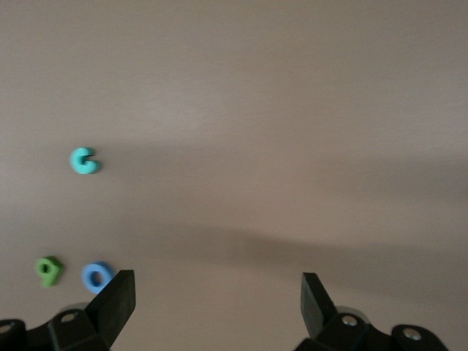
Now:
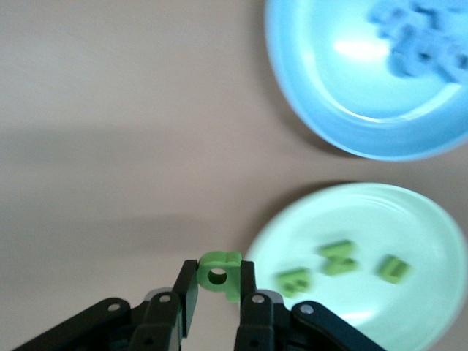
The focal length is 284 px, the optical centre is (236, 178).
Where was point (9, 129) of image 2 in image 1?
[253, 216]
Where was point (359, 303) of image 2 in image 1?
out of view
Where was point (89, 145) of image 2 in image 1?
[327, 243]
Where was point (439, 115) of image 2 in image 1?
out of view
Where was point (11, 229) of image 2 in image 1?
[224, 306]
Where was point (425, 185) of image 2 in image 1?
out of view
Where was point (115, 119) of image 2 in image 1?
[363, 223]
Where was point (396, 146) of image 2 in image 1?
out of view
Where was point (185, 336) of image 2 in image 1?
on the gripper
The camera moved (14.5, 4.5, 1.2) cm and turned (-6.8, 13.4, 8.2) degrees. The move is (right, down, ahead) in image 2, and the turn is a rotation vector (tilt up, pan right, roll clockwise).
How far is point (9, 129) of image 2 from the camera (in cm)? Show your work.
Match in image 1: (253, 216)
Lens distortion: small
Corrected for the turn = (253, 216) rotated by (6.8, -13.4, -8.2) degrees = (189, 184)
Parallax in x = 189 - 9 = 180 px
Pixels from centre = 189 - 236 = -47 px
Depth = (focal length * move right - pixels from centre * move ahead) / parallax = (284 * 14.5 - (-47) * 1.2) / 180 = (4118 - (-56.4)) / 180 = 4174.4 / 180 = 23.2 cm
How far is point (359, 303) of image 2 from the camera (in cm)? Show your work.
Match in image 1: out of view, so can't triangulate
Estimated depth ≈ 27.3 cm
